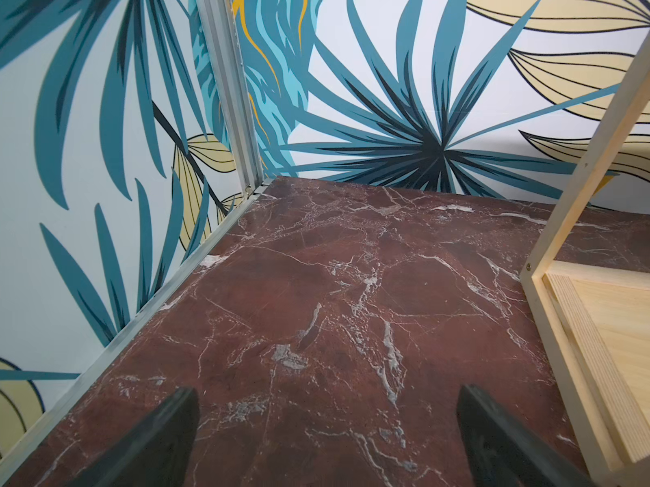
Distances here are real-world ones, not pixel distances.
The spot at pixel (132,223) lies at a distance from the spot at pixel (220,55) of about 10 inches.
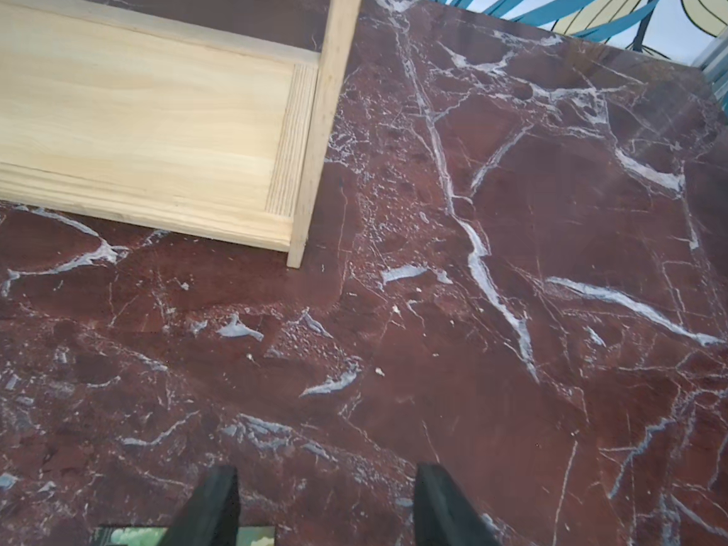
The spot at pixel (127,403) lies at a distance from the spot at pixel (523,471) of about 8 inches.
